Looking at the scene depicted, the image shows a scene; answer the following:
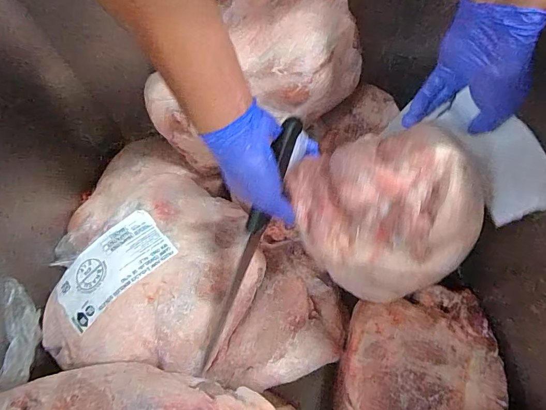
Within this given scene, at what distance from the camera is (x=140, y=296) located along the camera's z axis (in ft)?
1.54

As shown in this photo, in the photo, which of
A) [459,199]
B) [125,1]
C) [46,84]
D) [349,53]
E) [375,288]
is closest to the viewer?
[125,1]

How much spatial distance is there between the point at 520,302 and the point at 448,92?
0.900ft

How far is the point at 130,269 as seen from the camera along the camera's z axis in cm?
48.3

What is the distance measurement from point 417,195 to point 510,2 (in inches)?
6.91

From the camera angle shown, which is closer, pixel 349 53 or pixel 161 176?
pixel 349 53

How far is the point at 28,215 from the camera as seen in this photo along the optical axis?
589 millimetres

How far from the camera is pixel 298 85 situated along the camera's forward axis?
47.9 centimetres

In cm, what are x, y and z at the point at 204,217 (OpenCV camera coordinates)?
(-9.8, 1.7, 54.7)

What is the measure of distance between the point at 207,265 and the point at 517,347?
0.41m

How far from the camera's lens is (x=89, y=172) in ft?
2.27

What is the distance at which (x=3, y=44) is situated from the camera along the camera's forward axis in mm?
479

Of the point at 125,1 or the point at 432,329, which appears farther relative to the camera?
the point at 432,329

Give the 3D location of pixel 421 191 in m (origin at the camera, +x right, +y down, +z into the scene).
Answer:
(0.144, -0.013, 0.369)

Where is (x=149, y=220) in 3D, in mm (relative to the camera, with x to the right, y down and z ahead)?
(-166, 21, 514)

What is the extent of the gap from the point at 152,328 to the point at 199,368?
8.0cm

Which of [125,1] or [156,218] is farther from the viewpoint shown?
[156,218]

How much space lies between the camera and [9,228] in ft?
1.84

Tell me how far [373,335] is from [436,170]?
10.53 inches

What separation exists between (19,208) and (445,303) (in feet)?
2.12

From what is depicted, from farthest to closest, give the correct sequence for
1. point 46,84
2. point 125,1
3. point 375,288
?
point 46,84 > point 375,288 > point 125,1

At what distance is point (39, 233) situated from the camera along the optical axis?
0.61m

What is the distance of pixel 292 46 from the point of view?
0.45 meters
